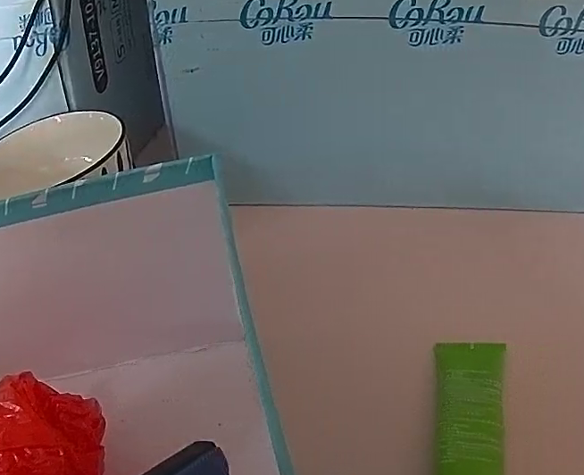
Operator: i need the depth for the green tube near 469,454
In millimeters, please. Return JSON.
Robot: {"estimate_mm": 276}
Operator: Distance of the white cup near 43,154 from the lens in millimeters? Return JSON.
Robot: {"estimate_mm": 428}
Operator: Camera distance of the pale blue carton near 498,34 in millimeters? Return JSON.
Robot: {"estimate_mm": 359}
Operator: Is the crumpled red plastic bag near 29,445 nearer than 400 mm to the camera or not? Return JSON.
Robot: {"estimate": true}
Operator: how far the white cup near 43,154 from the green tube near 469,454
In millimeters, please. Return JSON.
Robot: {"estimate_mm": 327}
Operator: Distance of the spot at pixel 504,311 from the lens in millimeters? Return JSON.
Robot: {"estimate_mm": 362}
Operator: the depth at the spot at pixel 116,241 in millimeters? Return JSON.
Robot: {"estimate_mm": 306}
